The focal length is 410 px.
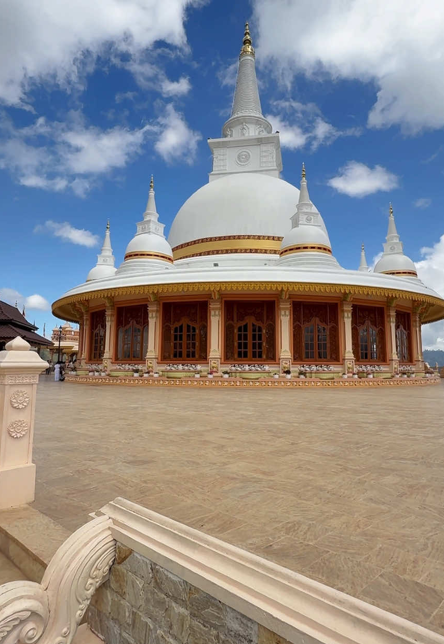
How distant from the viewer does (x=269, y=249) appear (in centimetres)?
2382

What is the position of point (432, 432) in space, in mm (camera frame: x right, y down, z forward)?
(3494, 1828, 6845)

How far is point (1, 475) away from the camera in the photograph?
13.0ft

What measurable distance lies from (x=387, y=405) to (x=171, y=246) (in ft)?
65.8

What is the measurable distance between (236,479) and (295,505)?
0.85 m

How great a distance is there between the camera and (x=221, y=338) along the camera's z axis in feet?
60.4

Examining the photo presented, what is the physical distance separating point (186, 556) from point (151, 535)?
0.36 meters

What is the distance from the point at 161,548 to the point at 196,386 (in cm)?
1486

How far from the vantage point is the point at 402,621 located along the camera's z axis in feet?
5.89

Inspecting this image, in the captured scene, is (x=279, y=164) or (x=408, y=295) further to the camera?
(x=279, y=164)

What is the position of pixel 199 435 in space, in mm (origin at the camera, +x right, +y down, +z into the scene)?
(-348, 1788, 6584)

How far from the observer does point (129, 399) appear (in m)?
12.6

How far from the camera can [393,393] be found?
14.9 m

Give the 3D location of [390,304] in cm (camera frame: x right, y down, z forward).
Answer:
(809, -88, 1967)

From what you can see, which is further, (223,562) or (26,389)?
(26,389)

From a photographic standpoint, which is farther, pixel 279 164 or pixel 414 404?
pixel 279 164

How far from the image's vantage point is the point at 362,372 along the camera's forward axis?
1861 cm

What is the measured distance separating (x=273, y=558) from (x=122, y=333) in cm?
1915

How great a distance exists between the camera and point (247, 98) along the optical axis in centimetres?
3307

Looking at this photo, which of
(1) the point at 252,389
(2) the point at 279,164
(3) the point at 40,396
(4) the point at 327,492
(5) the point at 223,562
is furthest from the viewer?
(2) the point at 279,164

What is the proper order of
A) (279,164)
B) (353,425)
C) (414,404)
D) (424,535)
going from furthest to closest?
(279,164) > (414,404) > (353,425) > (424,535)

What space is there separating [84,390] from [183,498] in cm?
1323

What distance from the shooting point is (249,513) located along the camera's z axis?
337 centimetres
